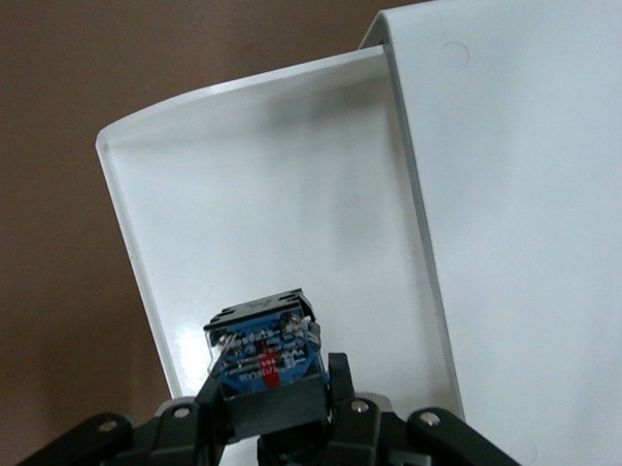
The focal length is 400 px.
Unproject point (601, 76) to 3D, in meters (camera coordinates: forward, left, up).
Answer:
(0.209, -0.153, 0.083)

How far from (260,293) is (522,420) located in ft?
0.61

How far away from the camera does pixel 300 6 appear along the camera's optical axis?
456 mm

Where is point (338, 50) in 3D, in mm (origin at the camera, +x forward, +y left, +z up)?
(467, -32, 215)

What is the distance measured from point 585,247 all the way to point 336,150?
0.535ft

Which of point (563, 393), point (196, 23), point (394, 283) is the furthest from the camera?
point (196, 23)

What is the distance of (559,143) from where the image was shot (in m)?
0.21

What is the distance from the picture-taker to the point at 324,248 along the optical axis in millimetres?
294

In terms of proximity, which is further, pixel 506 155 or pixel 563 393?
pixel 563 393

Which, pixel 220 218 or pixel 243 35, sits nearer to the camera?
pixel 220 218

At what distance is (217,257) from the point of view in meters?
0.29

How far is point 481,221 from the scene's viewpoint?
217 mm

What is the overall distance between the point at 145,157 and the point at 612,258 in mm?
296

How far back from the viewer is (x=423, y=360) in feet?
1.02

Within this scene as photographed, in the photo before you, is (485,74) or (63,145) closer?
(485,74)

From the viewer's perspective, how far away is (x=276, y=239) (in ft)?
0.95

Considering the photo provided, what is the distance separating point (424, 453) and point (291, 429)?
0.05 meters

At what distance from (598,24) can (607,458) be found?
254 mm

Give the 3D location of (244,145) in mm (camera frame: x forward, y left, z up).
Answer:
(276, 46, 61)

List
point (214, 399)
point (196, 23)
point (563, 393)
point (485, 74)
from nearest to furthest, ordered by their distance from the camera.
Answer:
point (214, 399)
point (485, 74)
point (563, 393)
point (196, 23)

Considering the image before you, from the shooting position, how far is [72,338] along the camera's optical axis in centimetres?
49.2

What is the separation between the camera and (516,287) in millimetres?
225
